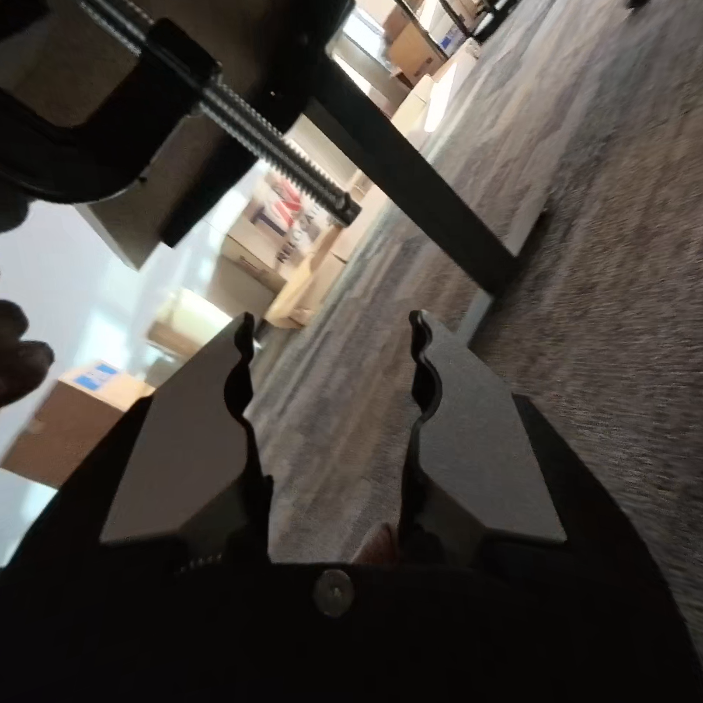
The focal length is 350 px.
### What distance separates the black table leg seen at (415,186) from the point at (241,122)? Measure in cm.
71.1 centimeters

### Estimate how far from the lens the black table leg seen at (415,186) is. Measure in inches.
30.2 inches

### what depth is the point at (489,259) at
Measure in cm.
87.2 centimeters

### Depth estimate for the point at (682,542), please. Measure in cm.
41.6 centimeters

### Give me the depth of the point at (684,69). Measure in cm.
85.4 centimeters

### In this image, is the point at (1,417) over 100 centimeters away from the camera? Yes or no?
yes

